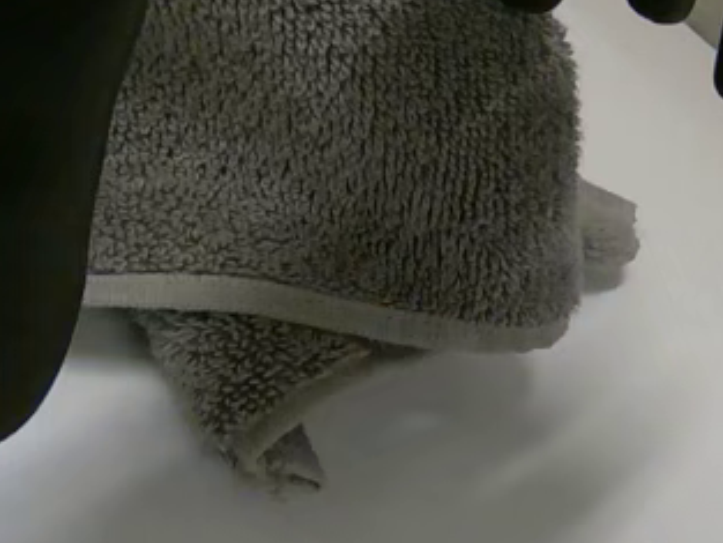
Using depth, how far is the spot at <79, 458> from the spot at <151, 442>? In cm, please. Roughly 1.4 cm.
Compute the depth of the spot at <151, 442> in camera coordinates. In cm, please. Roughly 18.2 cm.
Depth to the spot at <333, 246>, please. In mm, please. Roughly 187 mm.
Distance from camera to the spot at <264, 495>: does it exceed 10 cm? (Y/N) Y.
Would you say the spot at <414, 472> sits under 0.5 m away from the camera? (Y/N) Y.
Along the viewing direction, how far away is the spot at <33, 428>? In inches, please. Roughly 6.8 in.
